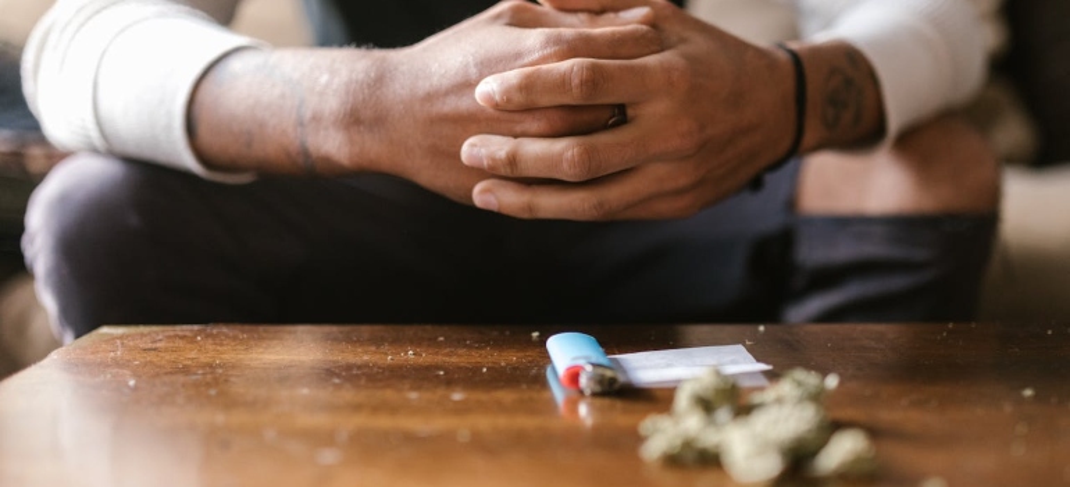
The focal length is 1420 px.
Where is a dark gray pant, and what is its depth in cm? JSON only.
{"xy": [462, 259], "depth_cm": 75.3}
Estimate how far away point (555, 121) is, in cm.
60.7
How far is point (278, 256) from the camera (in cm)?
70.6
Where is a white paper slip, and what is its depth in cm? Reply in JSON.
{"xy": [689, 366], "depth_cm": 52.3}
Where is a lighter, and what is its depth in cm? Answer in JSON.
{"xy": [582, 363], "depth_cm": 50.0}
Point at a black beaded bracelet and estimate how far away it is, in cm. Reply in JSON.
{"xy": [798, 118], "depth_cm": 67.8}
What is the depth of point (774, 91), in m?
0.661
